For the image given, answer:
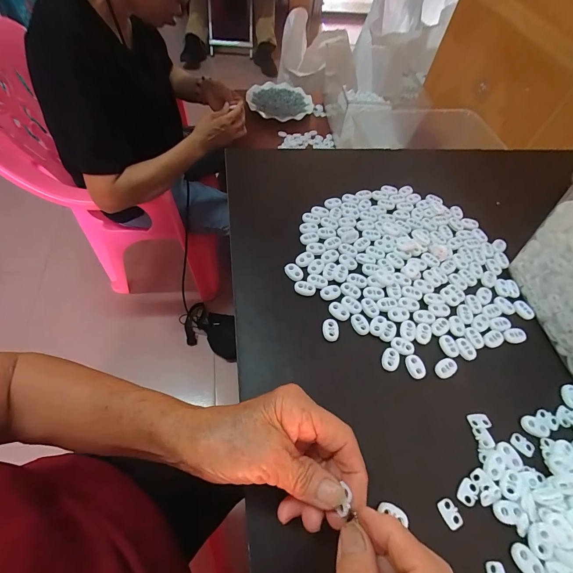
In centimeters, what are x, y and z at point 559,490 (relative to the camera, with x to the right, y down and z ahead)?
(21.5, 16.1, 25.1)

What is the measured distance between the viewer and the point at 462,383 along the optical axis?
0.977 ft

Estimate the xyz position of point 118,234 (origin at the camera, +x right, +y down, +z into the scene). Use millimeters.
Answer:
(-503, -157, 953)

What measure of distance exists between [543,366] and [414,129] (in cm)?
63.9

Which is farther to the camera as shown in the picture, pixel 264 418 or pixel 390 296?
pixel 390 296

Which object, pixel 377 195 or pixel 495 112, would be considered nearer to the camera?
pixel 377 195

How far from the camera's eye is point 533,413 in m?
0.289

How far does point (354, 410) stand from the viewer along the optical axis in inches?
11.11

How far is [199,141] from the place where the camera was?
0.748 meters

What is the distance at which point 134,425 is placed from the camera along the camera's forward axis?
0.737 ft

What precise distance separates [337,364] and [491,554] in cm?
17.3

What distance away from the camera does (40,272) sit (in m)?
1.469

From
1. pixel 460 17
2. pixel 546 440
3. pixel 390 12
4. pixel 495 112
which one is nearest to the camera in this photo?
pixel 546 440

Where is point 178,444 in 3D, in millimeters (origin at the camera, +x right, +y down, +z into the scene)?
(-69, 101, 204)

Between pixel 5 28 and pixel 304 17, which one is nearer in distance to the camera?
pixel 5 28

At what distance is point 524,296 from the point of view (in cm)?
35.8

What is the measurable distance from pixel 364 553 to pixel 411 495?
98 mm

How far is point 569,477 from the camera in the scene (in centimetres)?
25.1

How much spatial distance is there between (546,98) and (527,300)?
51.6 cm

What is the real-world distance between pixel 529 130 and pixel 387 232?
51.6 cm

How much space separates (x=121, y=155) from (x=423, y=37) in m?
1.227

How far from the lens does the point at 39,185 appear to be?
2.355 feet

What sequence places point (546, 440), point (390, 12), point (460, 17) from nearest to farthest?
point (546, 440), point (460, 17), point (390, 12)
